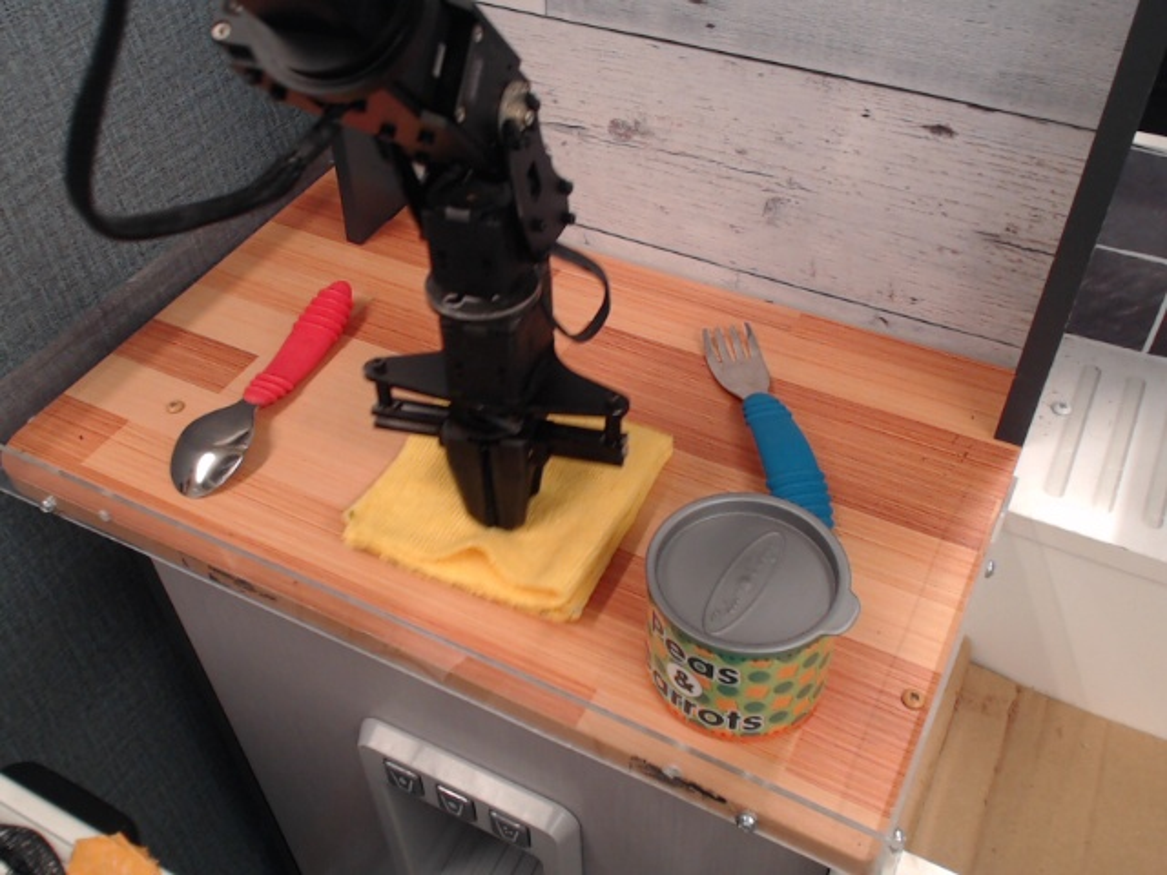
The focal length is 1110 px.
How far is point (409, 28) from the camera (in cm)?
25.7
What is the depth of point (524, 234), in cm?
36.0
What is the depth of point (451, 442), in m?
0.422
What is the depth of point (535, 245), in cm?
36.6
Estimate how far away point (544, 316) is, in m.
0.418
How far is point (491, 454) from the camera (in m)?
0.447
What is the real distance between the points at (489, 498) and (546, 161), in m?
0.150
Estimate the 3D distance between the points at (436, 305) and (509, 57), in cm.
8.8
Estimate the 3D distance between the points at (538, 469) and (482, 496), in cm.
3.3
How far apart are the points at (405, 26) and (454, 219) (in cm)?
10.5
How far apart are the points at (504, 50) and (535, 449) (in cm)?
14.9
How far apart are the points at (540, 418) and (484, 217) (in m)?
0.090
